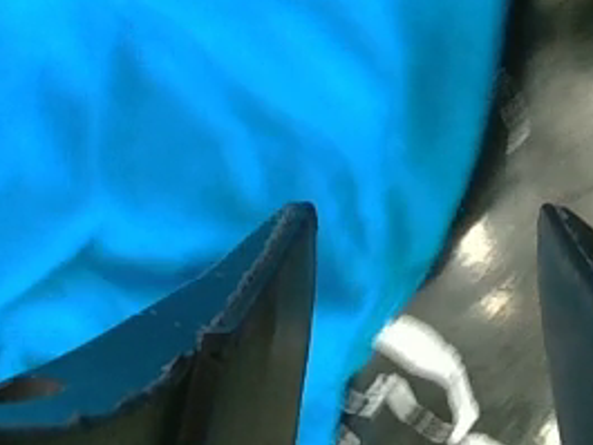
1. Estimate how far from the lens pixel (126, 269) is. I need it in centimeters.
Approximately 23.0 centimeters
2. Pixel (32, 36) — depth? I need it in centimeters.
Approximately 24.2 centimeters
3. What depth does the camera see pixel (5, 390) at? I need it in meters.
Approximately 0.081 meters
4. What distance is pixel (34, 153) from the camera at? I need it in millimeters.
Approximately 245 millimeters
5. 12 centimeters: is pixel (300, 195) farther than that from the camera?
Yep
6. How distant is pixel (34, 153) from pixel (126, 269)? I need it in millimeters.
Approximately 43 millimeters
